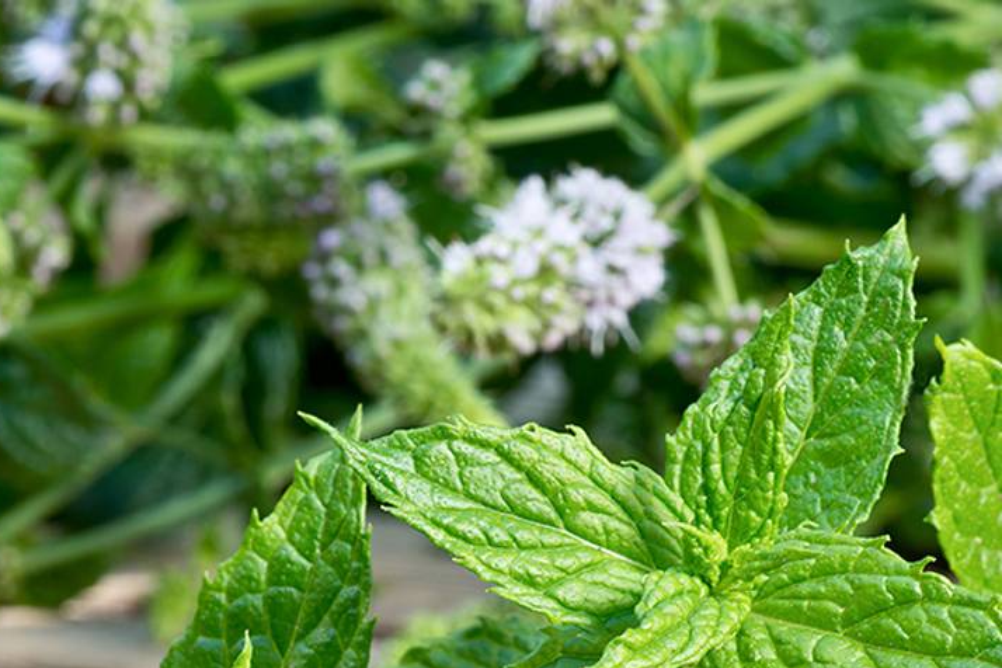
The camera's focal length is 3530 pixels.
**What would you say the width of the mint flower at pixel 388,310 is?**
1.9 centimetres

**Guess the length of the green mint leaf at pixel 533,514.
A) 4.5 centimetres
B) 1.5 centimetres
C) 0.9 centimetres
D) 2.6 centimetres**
A

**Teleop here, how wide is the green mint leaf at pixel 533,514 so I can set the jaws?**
2.0 centimetres

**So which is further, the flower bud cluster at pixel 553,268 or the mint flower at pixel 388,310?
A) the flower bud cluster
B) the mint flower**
B

